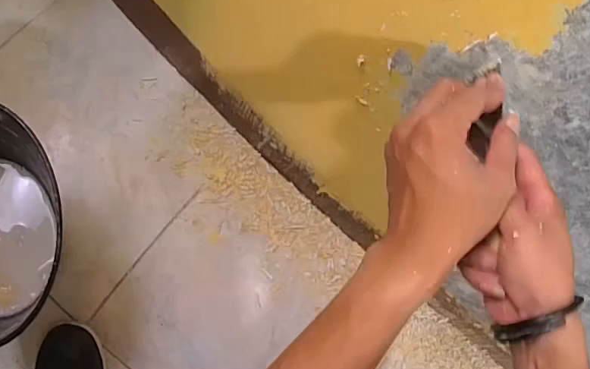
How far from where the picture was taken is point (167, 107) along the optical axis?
2.239 feet

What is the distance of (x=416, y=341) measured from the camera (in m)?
0.732

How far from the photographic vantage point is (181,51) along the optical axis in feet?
2.160

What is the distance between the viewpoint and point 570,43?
26.1 cm

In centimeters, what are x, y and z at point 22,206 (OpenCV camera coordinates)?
(-95.2, 8.1, 140.9)

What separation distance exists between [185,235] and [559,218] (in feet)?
1.679

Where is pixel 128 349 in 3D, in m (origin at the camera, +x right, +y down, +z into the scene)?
(-0.242, 0.224, 0.594)

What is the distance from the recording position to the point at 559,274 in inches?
10.13

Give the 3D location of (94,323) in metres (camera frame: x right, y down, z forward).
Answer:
(-0.289, 0.188, 0.590)

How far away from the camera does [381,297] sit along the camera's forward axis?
0.859ft

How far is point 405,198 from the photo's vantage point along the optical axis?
281mm

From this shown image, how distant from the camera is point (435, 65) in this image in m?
0.360

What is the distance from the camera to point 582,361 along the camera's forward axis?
25.0cm
